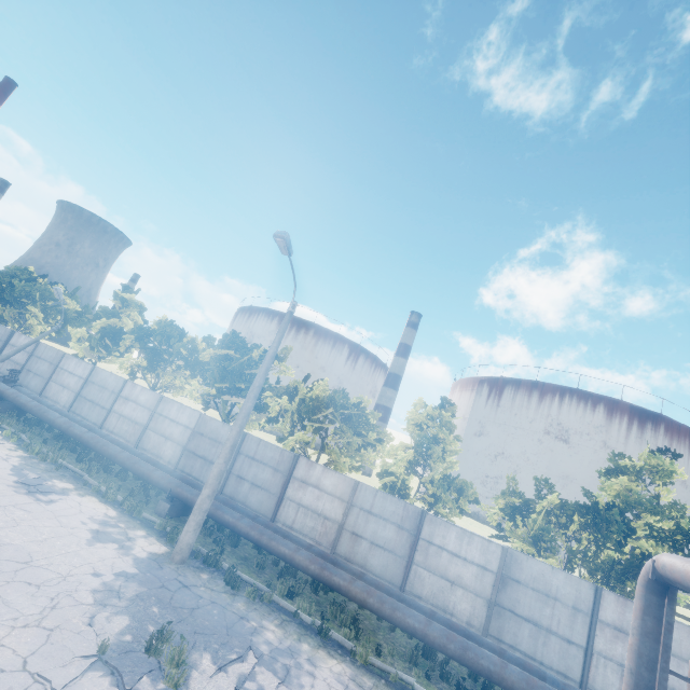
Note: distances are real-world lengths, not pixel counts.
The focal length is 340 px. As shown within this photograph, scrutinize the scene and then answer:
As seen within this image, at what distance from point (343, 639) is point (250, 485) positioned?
24.9ft

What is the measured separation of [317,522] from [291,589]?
323cm

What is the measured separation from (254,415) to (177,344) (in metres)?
8.88

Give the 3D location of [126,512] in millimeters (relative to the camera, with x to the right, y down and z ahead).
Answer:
(-7707, 5919, 12180)

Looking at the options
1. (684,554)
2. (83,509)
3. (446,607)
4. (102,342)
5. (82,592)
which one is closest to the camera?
(82,592)

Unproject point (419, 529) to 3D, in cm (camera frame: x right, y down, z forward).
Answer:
(286, 706, 1318)

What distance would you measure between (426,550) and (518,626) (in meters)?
3.51

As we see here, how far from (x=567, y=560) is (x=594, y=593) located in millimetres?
1862

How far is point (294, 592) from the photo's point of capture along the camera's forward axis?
1076 cm

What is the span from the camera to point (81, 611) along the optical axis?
7043mm

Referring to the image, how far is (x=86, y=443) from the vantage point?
15.1 metres

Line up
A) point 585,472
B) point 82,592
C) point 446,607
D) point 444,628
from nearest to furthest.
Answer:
1. point 82,592
2. point 444,628
3. point 446,607
4. point 585,472

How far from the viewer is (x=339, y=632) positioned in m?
10.0

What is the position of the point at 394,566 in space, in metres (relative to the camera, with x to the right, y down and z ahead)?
(1.85, 8.36, 13.02)

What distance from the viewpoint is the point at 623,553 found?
13656mm

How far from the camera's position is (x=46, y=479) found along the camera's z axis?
40.6ft

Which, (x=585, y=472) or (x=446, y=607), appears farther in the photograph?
(x=585, y=472)

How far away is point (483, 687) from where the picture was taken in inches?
388

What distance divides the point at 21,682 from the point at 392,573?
1079 centimetres

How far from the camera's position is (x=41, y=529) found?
30.4 ft

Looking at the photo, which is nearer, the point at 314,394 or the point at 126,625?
the point at 126,625

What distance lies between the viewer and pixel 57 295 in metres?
23.2

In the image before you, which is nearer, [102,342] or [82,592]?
[82,592]
